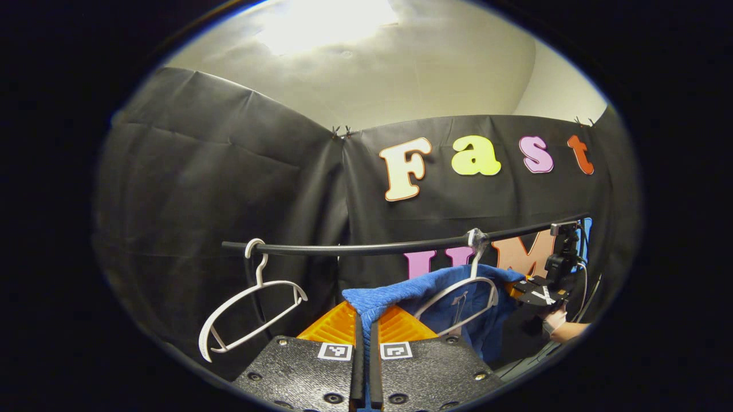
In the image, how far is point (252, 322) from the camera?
0.41 metres

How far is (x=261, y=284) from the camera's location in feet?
0.78

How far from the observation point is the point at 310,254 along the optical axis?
0.801 ft

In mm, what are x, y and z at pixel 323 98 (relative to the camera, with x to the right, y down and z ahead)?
(-523, -1529, 1817)

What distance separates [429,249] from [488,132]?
820 mm

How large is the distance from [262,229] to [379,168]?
628 mm

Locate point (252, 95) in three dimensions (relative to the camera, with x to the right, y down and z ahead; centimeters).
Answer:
(-45.9, -51.3, 49.1)

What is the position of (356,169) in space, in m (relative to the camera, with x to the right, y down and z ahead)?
(-0.055, -0.237, 0.963)

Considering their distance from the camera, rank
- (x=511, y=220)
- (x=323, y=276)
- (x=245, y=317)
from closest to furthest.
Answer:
(x=245, y=317), (x=511, y=220), (x=323, y=276)

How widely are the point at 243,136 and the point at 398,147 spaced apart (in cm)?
69.6

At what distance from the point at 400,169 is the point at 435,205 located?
10.00 inches

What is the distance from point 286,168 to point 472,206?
2.512 feet

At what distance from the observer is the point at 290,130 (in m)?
0.68

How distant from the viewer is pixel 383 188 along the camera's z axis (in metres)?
0.87

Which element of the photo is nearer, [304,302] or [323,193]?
[304,302]

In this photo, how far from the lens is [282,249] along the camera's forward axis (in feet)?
0.80

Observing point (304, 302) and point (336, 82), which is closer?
point (304, 302)

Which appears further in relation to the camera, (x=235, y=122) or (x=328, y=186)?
(x=328, y=186)

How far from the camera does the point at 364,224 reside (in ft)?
2.86

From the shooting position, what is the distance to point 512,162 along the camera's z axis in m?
0.60

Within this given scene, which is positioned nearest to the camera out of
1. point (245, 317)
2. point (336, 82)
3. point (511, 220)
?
point (245, 317)

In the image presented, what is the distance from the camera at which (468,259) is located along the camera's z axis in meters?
0.63

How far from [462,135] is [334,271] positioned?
988 millimetres
